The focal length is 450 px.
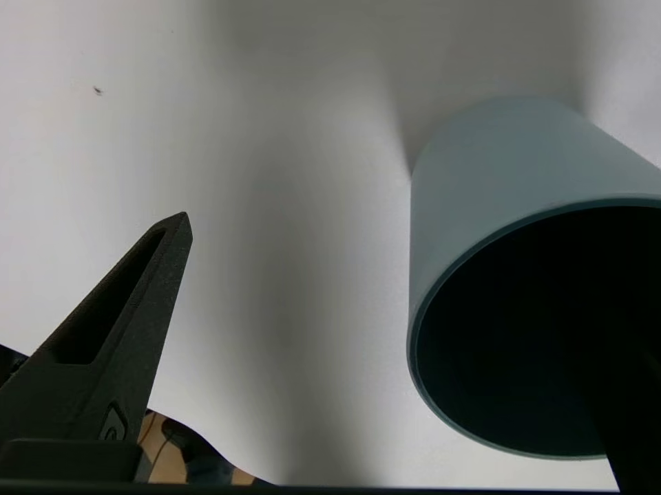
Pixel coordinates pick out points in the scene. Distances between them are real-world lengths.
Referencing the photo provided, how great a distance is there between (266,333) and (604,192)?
0.20 meters

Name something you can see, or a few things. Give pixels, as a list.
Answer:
- cup (496,179)

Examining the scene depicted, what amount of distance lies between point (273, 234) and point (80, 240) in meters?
0.11

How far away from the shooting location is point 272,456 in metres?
0.30

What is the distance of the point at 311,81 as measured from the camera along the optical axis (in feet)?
0.60

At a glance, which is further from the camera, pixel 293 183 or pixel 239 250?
pixel 239 250

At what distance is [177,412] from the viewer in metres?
0.29

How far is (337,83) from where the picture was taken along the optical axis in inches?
7.19

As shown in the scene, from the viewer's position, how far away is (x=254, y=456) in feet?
1.00

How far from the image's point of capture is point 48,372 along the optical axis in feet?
0.24

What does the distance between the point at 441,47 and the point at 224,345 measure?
0.623 feet

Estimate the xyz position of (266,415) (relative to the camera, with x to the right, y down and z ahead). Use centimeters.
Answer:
(-4.1, 10.7, 28.3)

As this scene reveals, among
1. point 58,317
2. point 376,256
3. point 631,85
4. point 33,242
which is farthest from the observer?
point 58,317

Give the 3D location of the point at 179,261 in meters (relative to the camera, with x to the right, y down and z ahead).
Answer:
(-0.041, 0.004, 0.122)

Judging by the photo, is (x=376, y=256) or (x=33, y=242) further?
(x=33, y=242)

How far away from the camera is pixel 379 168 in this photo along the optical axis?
0.647ft

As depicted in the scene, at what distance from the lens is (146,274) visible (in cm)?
10.0

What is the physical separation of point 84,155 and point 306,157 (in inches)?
4.25
